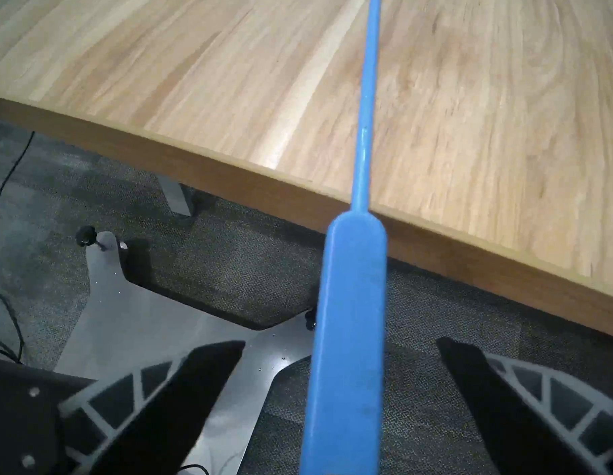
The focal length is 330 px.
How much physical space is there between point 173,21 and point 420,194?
18.8 centimetres

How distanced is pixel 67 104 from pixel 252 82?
4.11 inches

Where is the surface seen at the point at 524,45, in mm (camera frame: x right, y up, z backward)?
(125, 114, -166)

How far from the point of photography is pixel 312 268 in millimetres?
931

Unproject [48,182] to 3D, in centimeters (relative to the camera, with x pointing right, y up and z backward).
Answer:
(-99.8, 22.1, -119.9)

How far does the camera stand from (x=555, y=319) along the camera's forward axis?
78.2 cm

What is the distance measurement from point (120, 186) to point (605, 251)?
130.2 centimetres

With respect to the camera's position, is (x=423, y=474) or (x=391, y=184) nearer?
(x=391, y=184)

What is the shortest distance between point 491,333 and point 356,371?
871 mm

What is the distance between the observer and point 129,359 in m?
0.766

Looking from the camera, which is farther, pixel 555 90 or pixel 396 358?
pixel 396 358

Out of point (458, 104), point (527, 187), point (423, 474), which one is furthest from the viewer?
point (423, 474)

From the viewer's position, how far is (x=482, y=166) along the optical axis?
0.128 metres

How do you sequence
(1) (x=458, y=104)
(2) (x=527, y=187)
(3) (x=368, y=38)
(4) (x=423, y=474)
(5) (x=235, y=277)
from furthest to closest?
(5) (x=235, y=277) > (4) (x=423, y=474) > (3) (x=368, y=38) > (1) (x=458, y=104) > (2) (x=527, y=187)

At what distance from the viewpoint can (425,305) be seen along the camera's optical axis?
0.845m

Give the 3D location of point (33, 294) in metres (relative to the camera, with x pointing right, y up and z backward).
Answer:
(-0.894, -0.175, -0.980)

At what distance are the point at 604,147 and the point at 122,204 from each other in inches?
48.85

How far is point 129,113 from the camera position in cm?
15.8

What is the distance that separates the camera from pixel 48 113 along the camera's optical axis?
174 mm

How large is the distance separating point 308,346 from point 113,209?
81.7 cm

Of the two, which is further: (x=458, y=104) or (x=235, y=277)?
(x=235, y=277)

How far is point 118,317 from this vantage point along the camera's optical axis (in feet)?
2.686

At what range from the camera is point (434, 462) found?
2.211 feet
